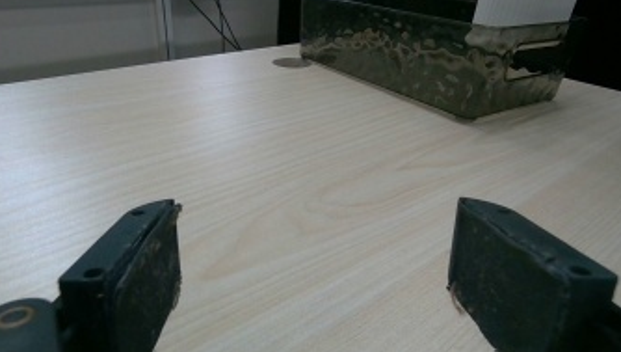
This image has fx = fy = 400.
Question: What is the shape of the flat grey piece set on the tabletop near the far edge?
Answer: Round, like a disc

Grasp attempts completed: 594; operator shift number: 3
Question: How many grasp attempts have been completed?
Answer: 594 grasp attempts

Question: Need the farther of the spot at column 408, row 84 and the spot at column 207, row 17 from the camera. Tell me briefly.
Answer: I think the spot at column 207, row 17.

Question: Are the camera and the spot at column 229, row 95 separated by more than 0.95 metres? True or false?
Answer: False.

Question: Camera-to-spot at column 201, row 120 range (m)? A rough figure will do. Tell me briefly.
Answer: It's 0.34 metres away.

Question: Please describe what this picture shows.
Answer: The picture shows a pale wood-grain tabletop between two dark gripper fingers, with a translucent dark container holding something white near the back.

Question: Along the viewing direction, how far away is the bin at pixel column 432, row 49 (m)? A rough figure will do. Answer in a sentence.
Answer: The camera is 0.37 metres from the bin at pixel column 432, row 49.

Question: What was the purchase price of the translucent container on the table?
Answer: The price cannot be determined from the photograph.

